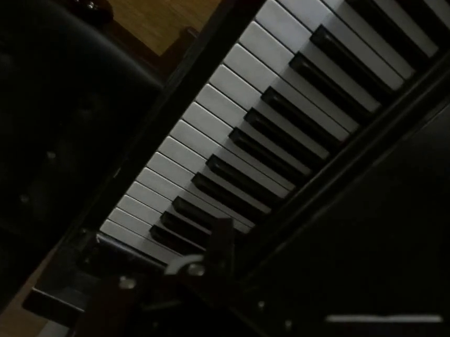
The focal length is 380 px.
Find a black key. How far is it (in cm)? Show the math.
Pixel: (324, 40)
Edge pixels: (315, 32), (390, 100)
Apparent span = √((390 − 315)² + (100 − 32)²) = 101 px
Physical span ≈ 9.7 cm
Distance from the camera = focal length × physical span / apparent span = 380 × 9.7 / 101 = 36.5 cm
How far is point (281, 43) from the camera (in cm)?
34.2
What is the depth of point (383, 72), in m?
0.36
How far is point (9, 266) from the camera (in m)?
0.89
